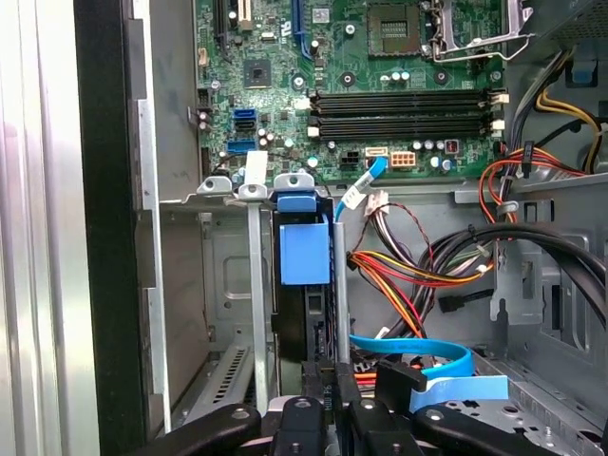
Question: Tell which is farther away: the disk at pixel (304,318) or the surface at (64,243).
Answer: The surface at (64,243)

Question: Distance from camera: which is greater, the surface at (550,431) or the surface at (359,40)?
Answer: The surface at (359,40)

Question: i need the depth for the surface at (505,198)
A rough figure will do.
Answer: 0.28 meters

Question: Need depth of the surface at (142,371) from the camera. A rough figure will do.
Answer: 0.15 meters

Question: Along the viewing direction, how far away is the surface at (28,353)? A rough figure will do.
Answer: 0.32 meters

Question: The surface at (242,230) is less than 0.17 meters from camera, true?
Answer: Nope

